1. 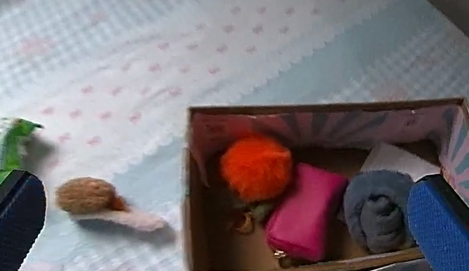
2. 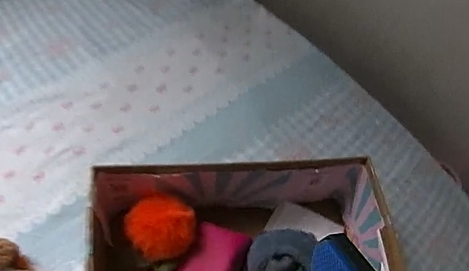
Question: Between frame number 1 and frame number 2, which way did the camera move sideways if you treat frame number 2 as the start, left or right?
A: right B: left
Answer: B: left

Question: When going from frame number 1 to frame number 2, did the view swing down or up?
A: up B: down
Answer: A: up

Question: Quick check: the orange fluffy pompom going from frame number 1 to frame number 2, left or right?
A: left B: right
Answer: A: left

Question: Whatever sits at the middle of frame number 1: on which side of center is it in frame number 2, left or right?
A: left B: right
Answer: A: left

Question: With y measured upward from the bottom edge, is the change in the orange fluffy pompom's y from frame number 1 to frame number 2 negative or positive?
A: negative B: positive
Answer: A: negative

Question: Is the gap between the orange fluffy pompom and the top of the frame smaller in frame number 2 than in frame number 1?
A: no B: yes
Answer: A: no

